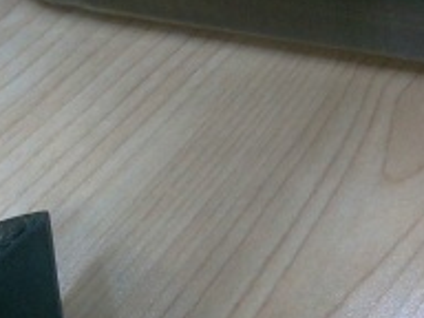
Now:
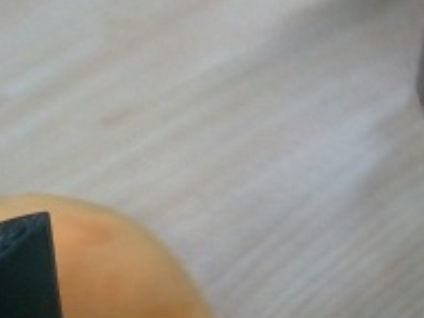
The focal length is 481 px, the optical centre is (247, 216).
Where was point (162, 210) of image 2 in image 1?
out of view
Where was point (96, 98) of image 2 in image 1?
out of view
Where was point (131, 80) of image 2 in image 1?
out of view
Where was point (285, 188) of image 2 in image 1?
out of view
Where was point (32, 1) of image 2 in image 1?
out of view
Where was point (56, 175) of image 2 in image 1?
out of view
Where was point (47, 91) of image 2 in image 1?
out of view
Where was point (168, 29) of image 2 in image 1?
out of view
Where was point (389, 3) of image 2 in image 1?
out of view
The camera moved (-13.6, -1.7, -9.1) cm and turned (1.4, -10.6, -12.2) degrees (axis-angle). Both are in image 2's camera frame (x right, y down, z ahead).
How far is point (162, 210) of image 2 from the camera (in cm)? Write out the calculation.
Match in image 1: out of view, so can't triangulate
Depth ≈ 22.2 cm
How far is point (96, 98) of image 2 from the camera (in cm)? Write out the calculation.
Match in image 1: out of view, so can't triangulate
Depth ≈ 25.7 cm
